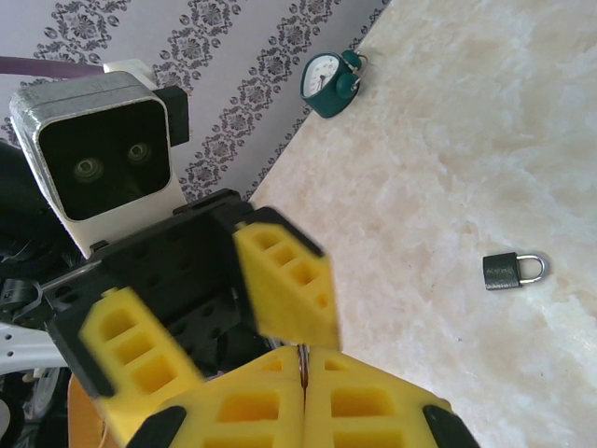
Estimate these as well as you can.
Between the small dark lock at <500, 268> and the green alarm clock at <330, 81>, the bigger one in real life is the green alarm clock.
Pushing the green alarm clock at <330, 81> to the small dark lock at <500, 268> moves it, in depth from the camera, closer
The small dark lock at <500, 268> lies, in relation to the green alarm clock at <330, 81>, on the right side of it in the image.
Sliding the green alarm clock at <330, 81> over to the small dark lock at <500, 268> would move it in the image in this vertical direction: down.
